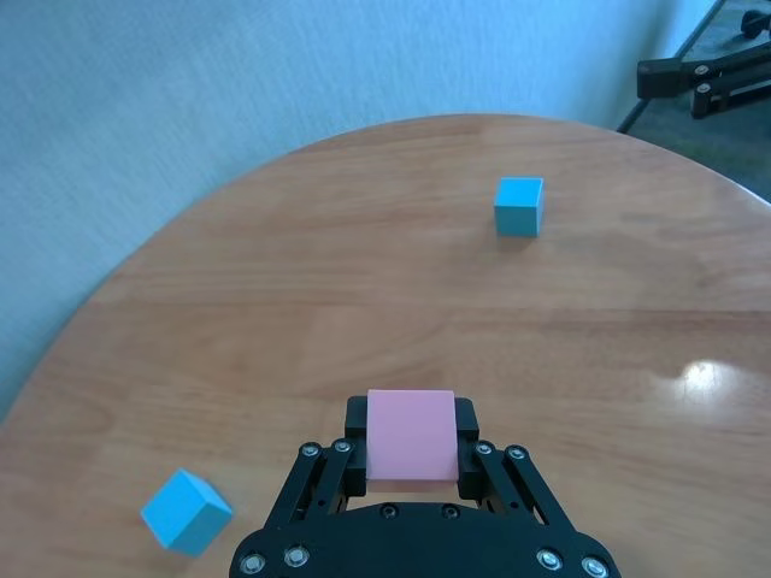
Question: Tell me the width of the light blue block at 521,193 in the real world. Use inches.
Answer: 1.3 inches, roughly.

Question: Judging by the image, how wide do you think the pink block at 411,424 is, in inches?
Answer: Approximately 1.1 inches.

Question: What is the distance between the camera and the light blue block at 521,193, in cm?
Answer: Roughly 33.4 centimetres from the viewpoint.

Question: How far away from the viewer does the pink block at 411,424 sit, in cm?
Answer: It's roughly 15.2 centimetres from the lens.

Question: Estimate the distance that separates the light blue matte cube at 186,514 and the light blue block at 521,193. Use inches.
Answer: Roughly 11.5 inches in a straight line.

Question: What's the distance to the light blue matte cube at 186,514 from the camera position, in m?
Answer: Estimated at 0.254 metres.

